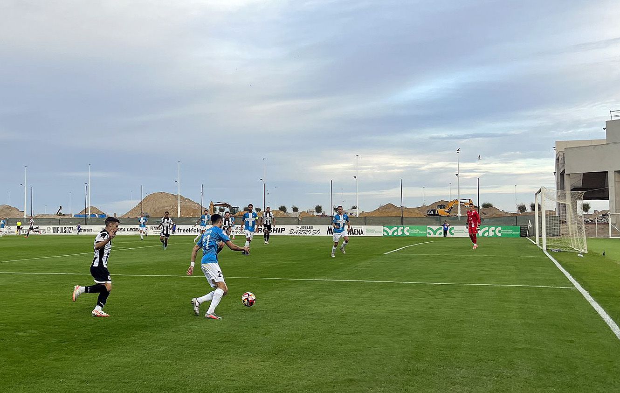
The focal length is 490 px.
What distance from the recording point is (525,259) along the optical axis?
68.1 feet

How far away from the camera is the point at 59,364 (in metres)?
6.04

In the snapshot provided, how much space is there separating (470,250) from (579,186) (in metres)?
53.7

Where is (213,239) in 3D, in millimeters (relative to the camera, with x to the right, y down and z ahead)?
(-1799, 797, 9188)

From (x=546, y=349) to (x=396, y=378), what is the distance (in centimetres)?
259

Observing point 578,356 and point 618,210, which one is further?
point 618,210

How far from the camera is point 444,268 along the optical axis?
57.1 ft

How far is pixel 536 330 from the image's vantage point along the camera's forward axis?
790cm

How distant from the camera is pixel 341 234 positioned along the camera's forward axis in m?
23.0

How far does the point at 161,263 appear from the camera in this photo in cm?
1966

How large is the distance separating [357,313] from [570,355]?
12.5 feet

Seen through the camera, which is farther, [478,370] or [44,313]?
[44,313]

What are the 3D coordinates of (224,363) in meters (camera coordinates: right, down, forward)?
(-1.05, 2.05, 6.06)

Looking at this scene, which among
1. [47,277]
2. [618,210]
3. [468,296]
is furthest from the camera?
[618,210]

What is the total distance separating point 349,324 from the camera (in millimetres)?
8320

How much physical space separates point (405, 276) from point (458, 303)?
15.7 ft

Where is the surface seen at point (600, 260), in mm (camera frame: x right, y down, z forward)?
(12763, 2794, 21594)

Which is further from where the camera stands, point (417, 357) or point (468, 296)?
point (468, 296)

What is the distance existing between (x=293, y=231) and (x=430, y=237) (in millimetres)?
15963

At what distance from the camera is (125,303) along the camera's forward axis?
416 inches

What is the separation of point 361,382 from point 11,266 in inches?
715

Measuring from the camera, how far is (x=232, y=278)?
14961 mm

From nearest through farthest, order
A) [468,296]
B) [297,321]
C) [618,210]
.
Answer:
[297,321] → [468,296] → [618,210]
